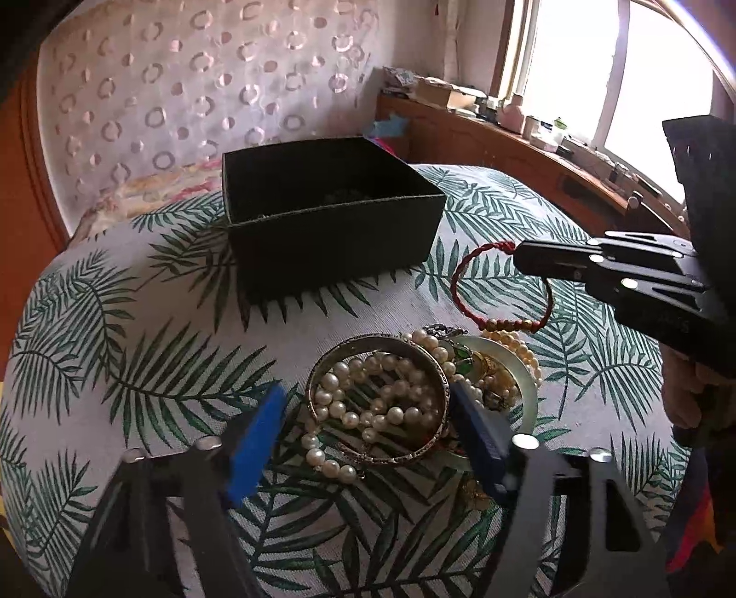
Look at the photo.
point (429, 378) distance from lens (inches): 4.6
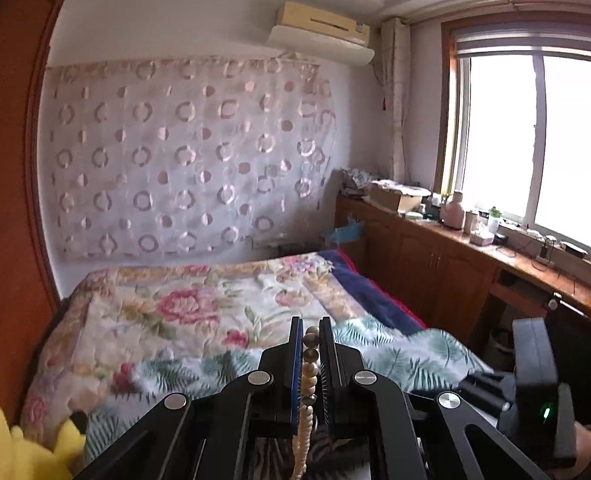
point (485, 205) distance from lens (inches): 59.5
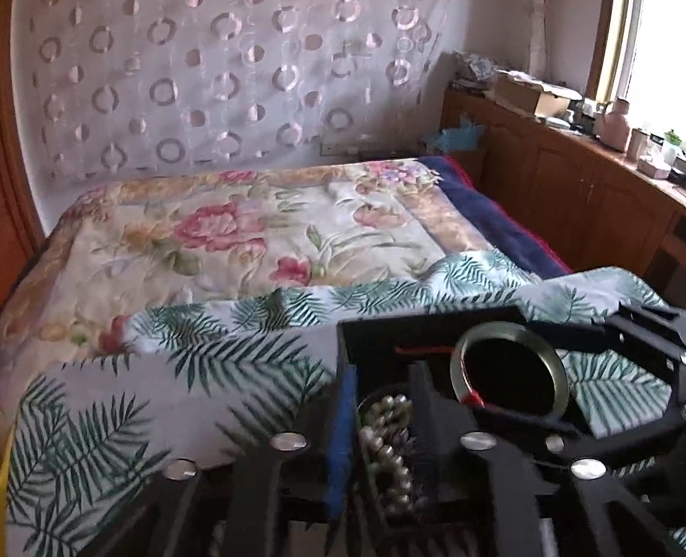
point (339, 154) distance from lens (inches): 78.6
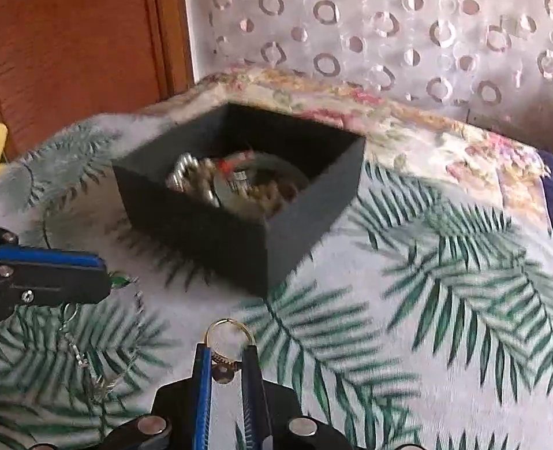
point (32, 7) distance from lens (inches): 26.1
